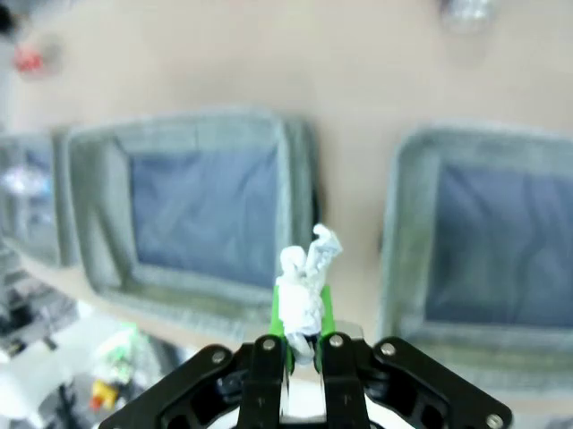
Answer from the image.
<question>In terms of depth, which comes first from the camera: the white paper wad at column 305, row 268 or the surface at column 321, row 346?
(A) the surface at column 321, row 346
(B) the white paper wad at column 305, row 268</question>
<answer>A</answer>
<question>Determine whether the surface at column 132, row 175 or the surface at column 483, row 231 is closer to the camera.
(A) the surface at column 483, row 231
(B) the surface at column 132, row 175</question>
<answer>A</answer>
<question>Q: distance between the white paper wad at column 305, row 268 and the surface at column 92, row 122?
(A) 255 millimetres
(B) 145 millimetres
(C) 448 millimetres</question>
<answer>C</answer>
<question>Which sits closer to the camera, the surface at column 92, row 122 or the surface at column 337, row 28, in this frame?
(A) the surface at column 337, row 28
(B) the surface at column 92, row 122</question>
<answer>A</answer>
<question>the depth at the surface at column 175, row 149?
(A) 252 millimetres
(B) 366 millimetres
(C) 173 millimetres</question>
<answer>B</answer>
